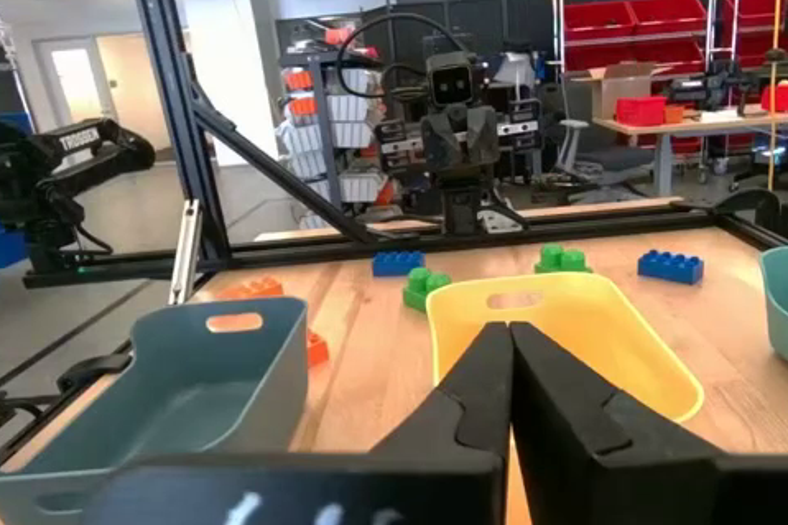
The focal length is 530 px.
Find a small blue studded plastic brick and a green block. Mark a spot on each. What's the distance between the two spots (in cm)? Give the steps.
Small blue studded plastic brick: pixel (673, 267), depth ~ 58.0 cm
Green block: pixel (560, 259), depth ~ 60.4 cm
Offset across the image ~ 12.1 cm
Depth offset = 60.4 - 58.0 = 2.4 cm
Straight-line distance = sqrt(offset across the image**2 + depth offset**2) = sqrt(12.1**2 + 2.4**2) = 12.3 cm
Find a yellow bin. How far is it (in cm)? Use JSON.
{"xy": [574, 305], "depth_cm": 42.4}
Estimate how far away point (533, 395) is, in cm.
8.0
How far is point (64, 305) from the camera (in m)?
2.785
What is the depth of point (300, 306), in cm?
41.3
